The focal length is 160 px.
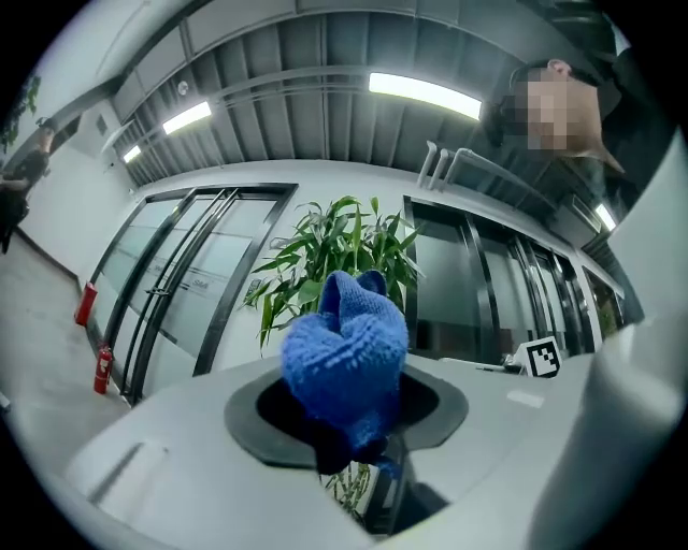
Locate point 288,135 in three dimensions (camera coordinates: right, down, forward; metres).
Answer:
(-0.721, -1.828, 1.741)

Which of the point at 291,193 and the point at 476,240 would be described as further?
the point at 291,193

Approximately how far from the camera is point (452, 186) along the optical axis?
5.847 feet

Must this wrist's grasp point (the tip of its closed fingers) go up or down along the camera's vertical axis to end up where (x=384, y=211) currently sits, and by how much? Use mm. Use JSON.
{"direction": "up", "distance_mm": 624}

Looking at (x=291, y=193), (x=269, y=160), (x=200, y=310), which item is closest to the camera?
(x=200, y=310)

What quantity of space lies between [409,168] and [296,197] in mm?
1567

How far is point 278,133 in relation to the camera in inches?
68.60

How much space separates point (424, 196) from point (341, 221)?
1535mm

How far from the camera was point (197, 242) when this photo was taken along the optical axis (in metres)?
1.329

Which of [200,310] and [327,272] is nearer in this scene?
[327,272]

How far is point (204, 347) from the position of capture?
2.735 feet

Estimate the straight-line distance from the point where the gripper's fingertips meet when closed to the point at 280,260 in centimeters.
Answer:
54.3

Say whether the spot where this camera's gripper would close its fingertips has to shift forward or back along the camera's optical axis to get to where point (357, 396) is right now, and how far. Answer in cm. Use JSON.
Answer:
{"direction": "back", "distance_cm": 5.0}

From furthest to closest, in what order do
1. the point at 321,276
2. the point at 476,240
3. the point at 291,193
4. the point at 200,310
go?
the point at 291,193
the point at 476,240
the point at 200,310
the point at 321,276

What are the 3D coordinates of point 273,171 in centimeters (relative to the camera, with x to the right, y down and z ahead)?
(-91.8, -134.3, 186.9)

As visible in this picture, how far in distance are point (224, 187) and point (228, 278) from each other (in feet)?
4.649

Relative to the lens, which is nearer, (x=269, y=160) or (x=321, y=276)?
(x=321, y=276)

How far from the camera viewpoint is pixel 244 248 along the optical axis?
4.263 ft

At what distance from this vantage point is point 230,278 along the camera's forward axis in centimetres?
108.8

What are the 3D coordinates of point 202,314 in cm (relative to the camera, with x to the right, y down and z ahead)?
(-108.1, 33.0, 100.5)

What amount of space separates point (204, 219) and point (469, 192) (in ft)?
10.944

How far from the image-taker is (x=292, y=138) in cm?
179.5

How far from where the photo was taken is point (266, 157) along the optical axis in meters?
2.043

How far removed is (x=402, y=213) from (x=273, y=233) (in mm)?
1176

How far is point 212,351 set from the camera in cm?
82.2

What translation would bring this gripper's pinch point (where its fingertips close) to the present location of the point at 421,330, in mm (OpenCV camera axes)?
(524, 341, 877)

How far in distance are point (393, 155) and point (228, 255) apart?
2.229 meters
